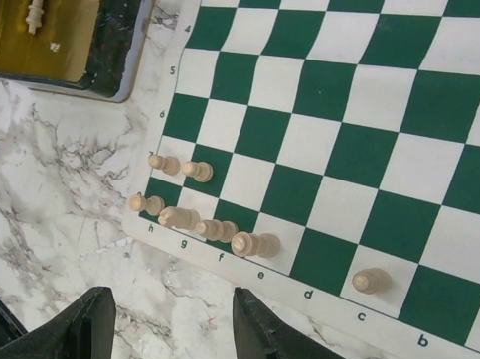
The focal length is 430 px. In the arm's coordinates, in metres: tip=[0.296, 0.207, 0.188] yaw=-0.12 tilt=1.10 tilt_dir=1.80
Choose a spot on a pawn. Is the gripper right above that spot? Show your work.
Pawn: at (250, 243)
Where the gripper would land: (324, 291)
Error right in the picture ≈ -0.031 m
Error up in the picture ≈ 0.032 m
Picture right, in the arm's axes = (cos(yaw), sin(yaw)) = (cos(-0.12), sin(-0.12)) = (0.993, -0.120)
Picture up, in the arm's axes = (-sin(yaw), cos(yaw)) = (0.120, 0.993)
Move = error right · picture right + error up · picture up = -0.031 · (0.993, -0.120) + 0.032 · (0.120, 0.993) = (-0.027, 0.035) m
Target = tip + move = (0.296, 0.207) + (-0.027, 0.035) = (0.269, 0.242) m
Length of the move = √((-0.027)² + 0.035²) = 0.044 m
Lined up (within 0.02 m)? 0.044 ≥ 0.02, so no
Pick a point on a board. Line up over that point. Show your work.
Board: at (391, 121)
Where the gripper would land: (324, 291)
Error right in the picture ≈ 0.050 m
Error up in the picture ≈ 0.106 m
Picture right, in the arm's axes = (cos(yaw), sin(yaw)) = (cos(-0.12), sin(-0.12)) = (0.993, -0.120)
Picture up, in the arm's axes = (-sin(yaw), cos(yaw)) = (0.120, 0.993)
Move = error right · picture right + error up · picture up = 0.050 · (0.993, -0.120) + 0.106 · (0.120, 0.993) = (0.062, 0.099) m
Target = tip + move = (0.296, 0.207) + (0.062, 0.099) = (0.358, 0.306) m
Length of the move = √(0.062² + 0.099²) = 0.117 m
Lined up before moving (within 0.02 m)? 0.117 ≥ 0.02, so no
